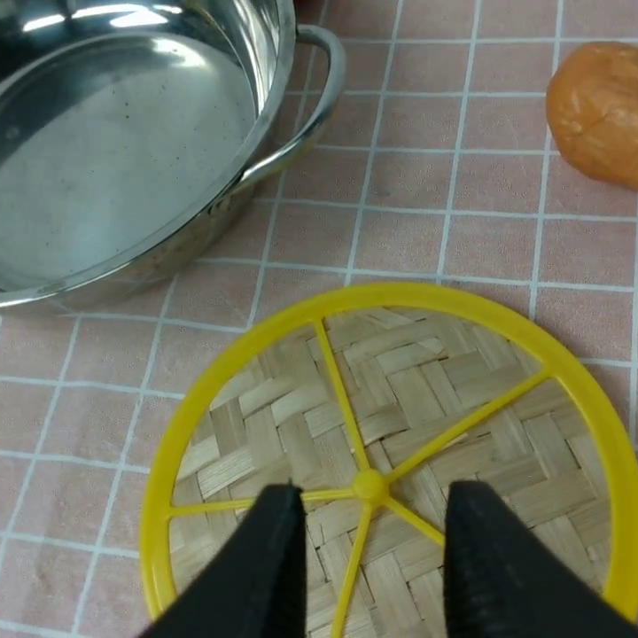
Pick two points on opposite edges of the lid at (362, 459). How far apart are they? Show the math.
True size ≈ 22.4 cm
Edge pixels: (153, 459), (637, 459)
Size in the image = 637 - 153 = 484 px
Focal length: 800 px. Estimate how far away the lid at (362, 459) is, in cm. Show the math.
Distance from the camera = focal length * true size / size in the image = 800 * 22.4 / 484 = 37.0 cm
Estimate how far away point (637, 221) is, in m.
0.411
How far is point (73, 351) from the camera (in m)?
0.449
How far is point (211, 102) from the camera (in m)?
0.495
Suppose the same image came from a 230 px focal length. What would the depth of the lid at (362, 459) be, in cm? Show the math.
Distance from the camera = focal length * true size / size in the image = 230 * 22.4 / 484 = 10.6 cm
